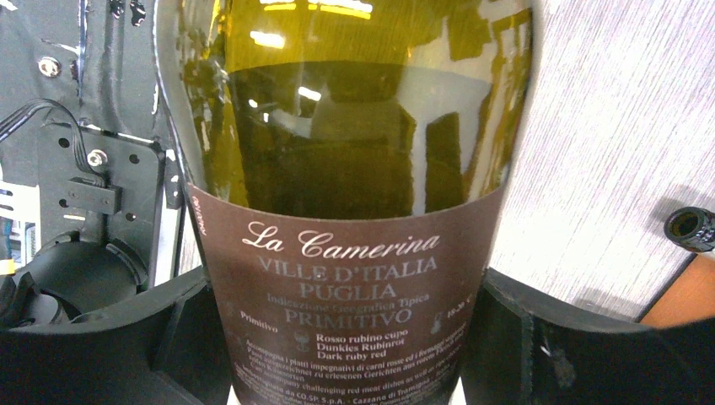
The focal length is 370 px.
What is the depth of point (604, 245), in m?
0.283
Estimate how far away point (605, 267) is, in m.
0.291
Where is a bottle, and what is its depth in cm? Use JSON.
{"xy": [346, 100], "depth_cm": 5.0}
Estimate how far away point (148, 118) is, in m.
0.225
